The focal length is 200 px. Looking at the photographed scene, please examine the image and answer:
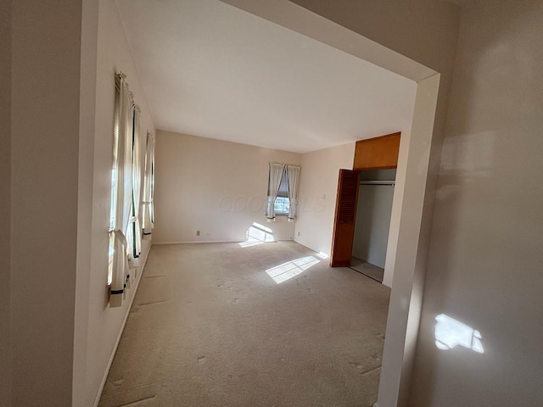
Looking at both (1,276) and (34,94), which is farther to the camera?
(34,94)

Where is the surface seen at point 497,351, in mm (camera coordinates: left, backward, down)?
(-1023, -908, 670)

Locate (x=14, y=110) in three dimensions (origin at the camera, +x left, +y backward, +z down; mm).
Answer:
(832, -651, -301)

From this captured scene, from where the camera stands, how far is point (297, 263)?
404 centimetres

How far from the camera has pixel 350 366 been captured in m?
1.67

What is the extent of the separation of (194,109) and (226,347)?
304 cm

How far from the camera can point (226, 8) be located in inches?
48.1

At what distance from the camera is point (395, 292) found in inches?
48.3

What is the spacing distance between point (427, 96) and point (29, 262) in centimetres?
195

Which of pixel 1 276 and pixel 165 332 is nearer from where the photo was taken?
pixel 1 276

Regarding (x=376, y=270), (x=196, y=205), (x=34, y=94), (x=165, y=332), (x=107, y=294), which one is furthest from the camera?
(x=196, y=205)

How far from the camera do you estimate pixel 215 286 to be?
286 cm

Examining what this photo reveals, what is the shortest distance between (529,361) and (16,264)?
79.0 inches

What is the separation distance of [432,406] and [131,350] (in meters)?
2.13

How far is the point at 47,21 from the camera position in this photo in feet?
2.20

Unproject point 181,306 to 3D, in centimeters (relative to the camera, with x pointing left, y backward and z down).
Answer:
(104, -232, 119)

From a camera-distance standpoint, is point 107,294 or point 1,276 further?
point 107,294

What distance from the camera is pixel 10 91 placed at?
612 mm

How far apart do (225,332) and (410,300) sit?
163cm

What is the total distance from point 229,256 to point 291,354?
2.62 metres

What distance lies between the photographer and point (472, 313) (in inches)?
39.2

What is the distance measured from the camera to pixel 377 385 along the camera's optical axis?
1.53 metres

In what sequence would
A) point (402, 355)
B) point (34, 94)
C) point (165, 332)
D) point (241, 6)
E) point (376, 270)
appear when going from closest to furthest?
point (34, 94), point (241, 6), point (402, 355), point (165, 332), point (376, 270)
